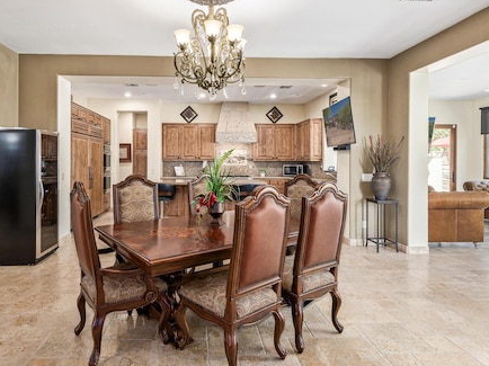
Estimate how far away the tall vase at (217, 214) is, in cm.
278.5
